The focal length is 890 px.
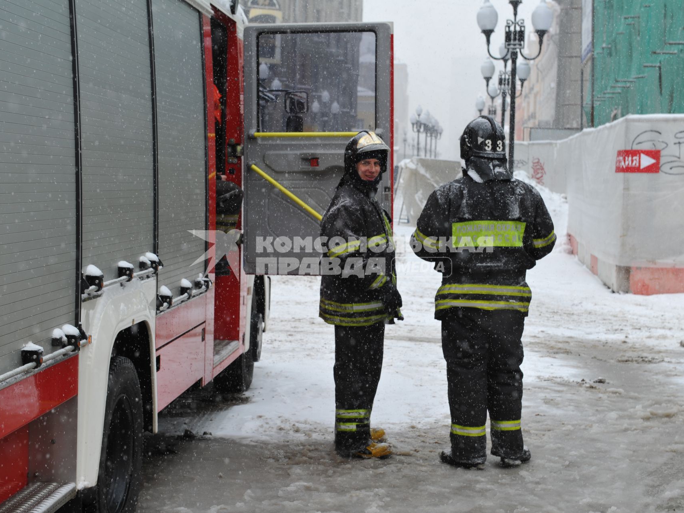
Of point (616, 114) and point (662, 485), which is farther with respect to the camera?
point (616, 114)

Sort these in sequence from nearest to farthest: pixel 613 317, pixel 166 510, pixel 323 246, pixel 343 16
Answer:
pixel 166 510
pixel 323 246
pixel 613 317
pixel 343 16

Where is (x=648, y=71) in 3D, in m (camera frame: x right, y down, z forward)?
(8.88, -5.36, 25.67)

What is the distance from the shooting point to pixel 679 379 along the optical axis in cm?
758

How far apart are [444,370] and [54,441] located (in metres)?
5.07

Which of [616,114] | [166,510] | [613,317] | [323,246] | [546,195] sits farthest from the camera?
[616,114]

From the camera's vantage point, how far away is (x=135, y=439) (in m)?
4.11

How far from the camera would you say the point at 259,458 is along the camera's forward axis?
5.18 metres

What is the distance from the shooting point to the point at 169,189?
4560mm

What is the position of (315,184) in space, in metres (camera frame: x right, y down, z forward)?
(-0.18, -0.51, 6.23)

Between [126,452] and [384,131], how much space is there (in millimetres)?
2867

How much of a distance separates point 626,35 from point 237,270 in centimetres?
2538

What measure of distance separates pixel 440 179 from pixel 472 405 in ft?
71.0

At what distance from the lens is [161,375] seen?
447 centimetres

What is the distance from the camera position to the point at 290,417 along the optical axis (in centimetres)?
616

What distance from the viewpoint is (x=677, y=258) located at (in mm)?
12524

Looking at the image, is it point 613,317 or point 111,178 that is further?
point 613,317

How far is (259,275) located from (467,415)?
284cm

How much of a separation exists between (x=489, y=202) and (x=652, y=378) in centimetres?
350

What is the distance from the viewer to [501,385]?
5.06 meters

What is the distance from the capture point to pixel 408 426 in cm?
595

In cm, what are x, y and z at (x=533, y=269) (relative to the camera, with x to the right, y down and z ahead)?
(357, 24, 1651)

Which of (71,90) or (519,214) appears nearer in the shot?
(71,90)
